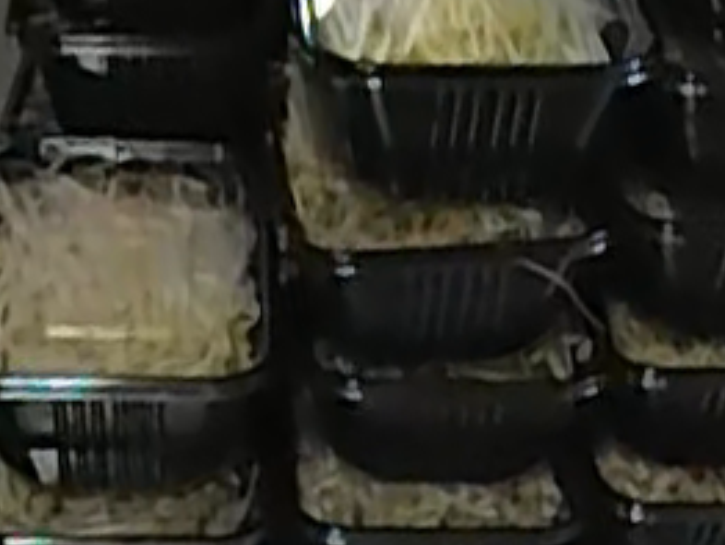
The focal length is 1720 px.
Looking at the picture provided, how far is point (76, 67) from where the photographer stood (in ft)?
2.41

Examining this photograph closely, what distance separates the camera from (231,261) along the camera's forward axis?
67.5 centimetres

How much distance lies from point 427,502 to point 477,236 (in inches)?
4.90

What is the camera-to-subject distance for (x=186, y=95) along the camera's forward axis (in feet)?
2.41

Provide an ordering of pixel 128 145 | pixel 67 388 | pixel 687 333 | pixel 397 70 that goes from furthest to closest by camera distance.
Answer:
pixel 128 145, pixel 687 333, pixel 67 388, pixel 397 70

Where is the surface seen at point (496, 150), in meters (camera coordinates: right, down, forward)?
(0.046, -0.042, 0.592)

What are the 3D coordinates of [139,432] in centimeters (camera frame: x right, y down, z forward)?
(-8.4, 6.0, 65.2)

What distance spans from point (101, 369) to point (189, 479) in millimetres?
66

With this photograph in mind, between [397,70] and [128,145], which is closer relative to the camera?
[397,70]

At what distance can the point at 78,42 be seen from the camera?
724 millimetres

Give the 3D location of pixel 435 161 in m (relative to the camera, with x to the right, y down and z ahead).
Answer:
(0.026, -0.039, 0.603)

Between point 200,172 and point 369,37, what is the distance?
174 millimetres

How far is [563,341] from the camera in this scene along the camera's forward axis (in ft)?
2.15

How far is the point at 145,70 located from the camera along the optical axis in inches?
28.62

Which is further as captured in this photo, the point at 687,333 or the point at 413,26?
the point at 687,333

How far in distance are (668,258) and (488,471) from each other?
0.12m

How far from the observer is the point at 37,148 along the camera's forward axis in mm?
751

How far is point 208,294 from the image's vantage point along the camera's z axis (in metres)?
0.66

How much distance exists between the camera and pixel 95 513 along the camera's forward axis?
26.33 inches

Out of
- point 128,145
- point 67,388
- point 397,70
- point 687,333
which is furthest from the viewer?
point 128,145

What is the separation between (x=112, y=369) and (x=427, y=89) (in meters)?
0.16

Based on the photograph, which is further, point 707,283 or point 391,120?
point 707,283

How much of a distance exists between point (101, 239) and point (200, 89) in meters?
0.08
